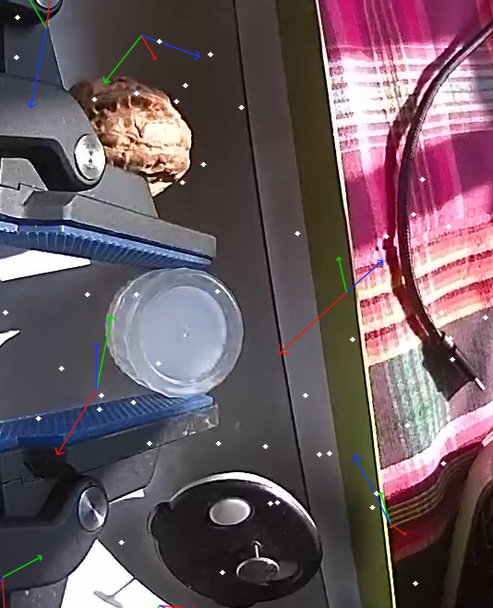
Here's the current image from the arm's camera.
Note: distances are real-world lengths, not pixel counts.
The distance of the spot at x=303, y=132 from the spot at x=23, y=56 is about 0.07 m.
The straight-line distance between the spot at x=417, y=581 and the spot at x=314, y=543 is 0.08 m.
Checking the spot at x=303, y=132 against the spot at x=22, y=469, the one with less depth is the spot at x=22, y=469.
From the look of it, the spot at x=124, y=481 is 0.09 m from the camera.
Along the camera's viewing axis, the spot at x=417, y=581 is 0.19 m out.
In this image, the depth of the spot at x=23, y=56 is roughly 0.07 m.
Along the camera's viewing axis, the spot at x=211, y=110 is 0.14 m out.
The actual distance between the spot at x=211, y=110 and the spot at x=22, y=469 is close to 0.10 m.
